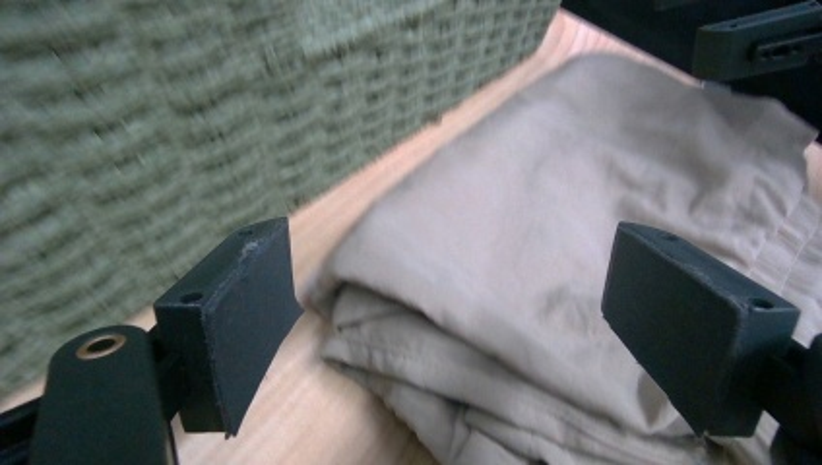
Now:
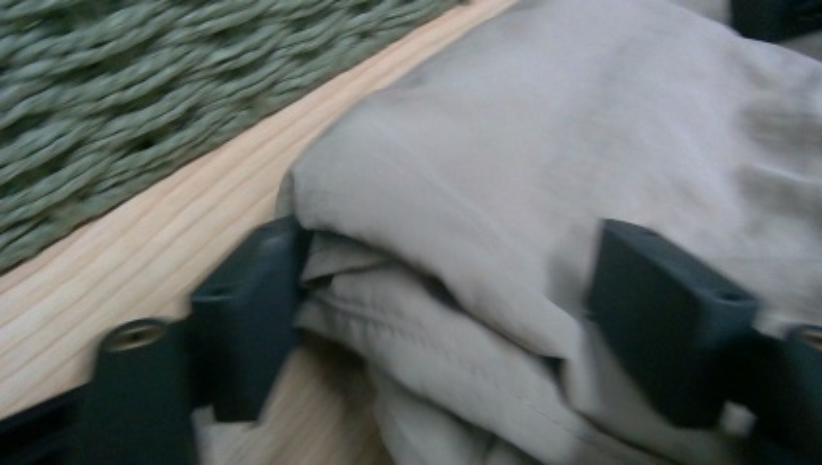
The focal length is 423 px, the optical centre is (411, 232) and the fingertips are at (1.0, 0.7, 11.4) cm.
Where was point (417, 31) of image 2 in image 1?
[405, 146]
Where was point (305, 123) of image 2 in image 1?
[330, 210]
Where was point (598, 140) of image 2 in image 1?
[523, 230]
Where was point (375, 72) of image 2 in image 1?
[377, 174]
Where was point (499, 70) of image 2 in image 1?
[462, 179]
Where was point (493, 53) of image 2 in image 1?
[455, 167]
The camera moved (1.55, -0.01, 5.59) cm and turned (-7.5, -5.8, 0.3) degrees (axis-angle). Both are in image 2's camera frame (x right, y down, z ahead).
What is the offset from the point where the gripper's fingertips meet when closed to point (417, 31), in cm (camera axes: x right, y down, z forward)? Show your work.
Match in image 1: (405, 146)
Lens distortion: small
Corrected for the turn = (405, 146) rotated by (7.5, 5.8, -0.3) degrees = (448, 86)
Parallax in y = 86 − 31 = 55 px
Pixels from centre = 86 − 232 = -146 px
Depth = (focal length × move down − pixels from centre × move ahead) / parallax = (423 × (-0.01) − (-146) × 5.59) / 55 = (-4.23 − (-816.14)) / 55 = 811.91 / 55 = 14.8 cm
Right of the camera = (x − centre x) × depth / focal length = (417 − 411) × 14.8 / 423 = 0.2 cm
Down from the camera = (y − centre y) × depth / focal length = (31 − 232) × 14.8 / 423 = -7.0 cm
From the fingertips = (right, down, depth) − fingertips = (0.2, -7.0, 14.8) − (1.0, 0.7, 11.4) = (-0.8, -7.7, 3.4) cm
Between the fingers? no
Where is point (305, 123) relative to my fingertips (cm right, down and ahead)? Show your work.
Match in image 1: (330, 210)
Lens distortion: small
Corrected for the turn = (330, 210) rotated by (7.5, 5.8, -0.3) degrees = (373, 155)
Parallax in x = 373 − 305 = 68 px
Pixels from centre = 373 − 411 = -38 px
Depth = (focal length × move right − pixels from centre × move ahead) / parallax = (423 × 1.55 − (-38) × 5.59) / 68 = (655.65 − (-212.42)) / 68 = 868.07 / 68 = 12.8 cm
Right of the camera = (x − centre x) × depth / focal length = (305 − 411) × 12.8 / 423 = -3.2 cm
Down from the camera = (y − centre y) × depth / focal length = (123 − 232) × 12.8 / 423 = -3.3 cm
From the fingertips = (right, down, depth) − fingertips = (-3.2, -3.3, 12.8) − (1.0, 0.7, 11.4) = (-4.2, -4.0, 1.4) cm
Between the fingers? no
